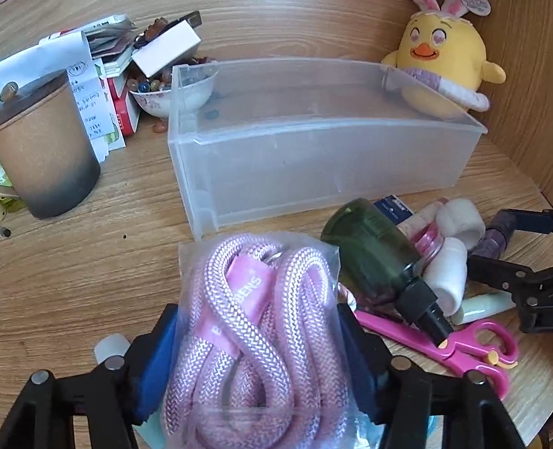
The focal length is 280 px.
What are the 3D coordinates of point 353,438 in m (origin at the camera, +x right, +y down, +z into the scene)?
(0.028, 0.074, 0.071)

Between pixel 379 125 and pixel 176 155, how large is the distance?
11.9 cm

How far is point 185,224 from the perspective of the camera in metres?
0.191

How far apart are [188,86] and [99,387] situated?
0.271 meters

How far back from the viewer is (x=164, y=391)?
0.077 metres

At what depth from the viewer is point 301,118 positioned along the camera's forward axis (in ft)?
0.998

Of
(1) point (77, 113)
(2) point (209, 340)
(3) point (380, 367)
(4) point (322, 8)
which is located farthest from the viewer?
(4) point (322, 8)

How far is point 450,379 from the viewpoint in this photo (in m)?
0.065

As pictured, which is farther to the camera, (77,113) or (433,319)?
(77,113)

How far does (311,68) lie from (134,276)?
263 mm

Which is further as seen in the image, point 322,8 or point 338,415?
point 322,8

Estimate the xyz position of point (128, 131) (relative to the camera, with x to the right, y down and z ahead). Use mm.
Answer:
(-161, -105, 259)

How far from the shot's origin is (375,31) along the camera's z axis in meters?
0.351

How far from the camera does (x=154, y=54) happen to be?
9.17 inches

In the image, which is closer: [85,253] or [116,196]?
[85,253]

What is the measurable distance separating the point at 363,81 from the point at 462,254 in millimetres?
240

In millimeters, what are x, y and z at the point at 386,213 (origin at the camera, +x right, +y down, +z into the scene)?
(84, -9, 197)

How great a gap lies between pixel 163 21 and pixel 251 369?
1.080 feet

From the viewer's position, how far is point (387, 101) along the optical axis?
0.311m

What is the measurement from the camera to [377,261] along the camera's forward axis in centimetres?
13.5

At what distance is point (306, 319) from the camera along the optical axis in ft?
0.346

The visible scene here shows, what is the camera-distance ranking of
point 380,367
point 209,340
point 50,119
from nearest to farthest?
point 380,367 → point 209,340 → point 50,119

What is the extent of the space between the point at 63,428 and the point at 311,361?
0.294 ft
